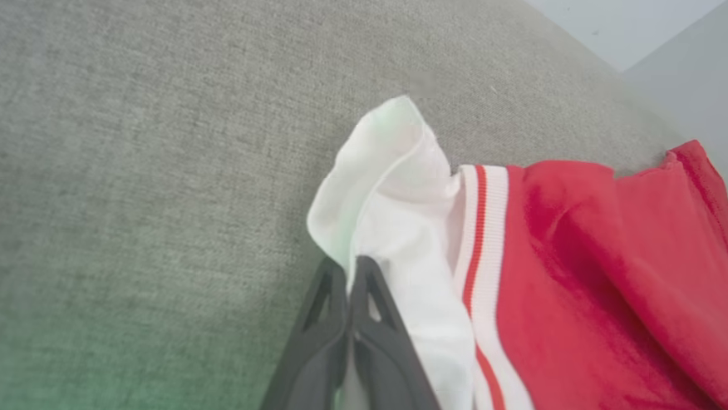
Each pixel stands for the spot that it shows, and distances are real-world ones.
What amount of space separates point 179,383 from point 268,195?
0.051m

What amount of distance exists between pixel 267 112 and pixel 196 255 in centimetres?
5.0

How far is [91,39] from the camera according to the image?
108 mm

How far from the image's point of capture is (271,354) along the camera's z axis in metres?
0.100

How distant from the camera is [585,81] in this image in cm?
27.5

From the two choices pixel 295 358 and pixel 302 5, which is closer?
pixel 295 358

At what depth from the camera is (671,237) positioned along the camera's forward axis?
0.730 feet

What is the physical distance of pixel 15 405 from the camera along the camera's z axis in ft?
0.243

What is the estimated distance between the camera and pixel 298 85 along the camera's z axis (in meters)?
0.138

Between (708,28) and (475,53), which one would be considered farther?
(708,28)

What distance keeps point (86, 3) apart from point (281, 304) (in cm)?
10.1

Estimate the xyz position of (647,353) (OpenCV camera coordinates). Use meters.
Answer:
(0.116, 0.061, 0.169)

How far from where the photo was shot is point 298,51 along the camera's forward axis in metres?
0.145

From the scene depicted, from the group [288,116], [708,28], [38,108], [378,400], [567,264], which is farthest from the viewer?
[708,28]

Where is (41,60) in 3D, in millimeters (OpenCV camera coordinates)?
(-82, -37, 99)

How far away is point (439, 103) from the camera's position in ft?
0.566

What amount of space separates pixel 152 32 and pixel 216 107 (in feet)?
0.098

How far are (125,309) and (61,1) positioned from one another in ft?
0.289

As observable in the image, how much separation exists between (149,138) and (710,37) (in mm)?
825

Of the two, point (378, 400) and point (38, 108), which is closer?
point (378, 400)

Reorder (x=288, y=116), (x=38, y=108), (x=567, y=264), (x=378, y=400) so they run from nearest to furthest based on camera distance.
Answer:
(x=378, y=400)
(x=38, y=108)
(x=288, y=116)
(x=567, y=264)

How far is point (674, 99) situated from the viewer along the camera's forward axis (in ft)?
2.413

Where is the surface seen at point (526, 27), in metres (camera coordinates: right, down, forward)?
(0.107, -0.118, 0.269)
